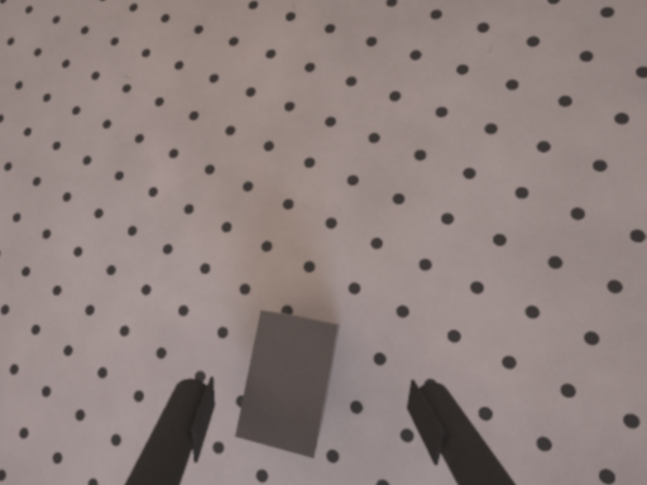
[INFO] horizontal and vertical TCP correction for the block at (x=288, y=382): 0.8 cm to the left and 0.3 cm up.
[INFO] the spot at pixel (x=643, y=63) horizontal side vs hand: Right.
[INFO] gripper nearer the spot at pixel (x=271, y=66) vs the spot at pixel (x=380, y=219): The spot at pixel (x=380, y=219).
[INFO] the block at (x=288, y=382) z-depth: 11.5 cm.
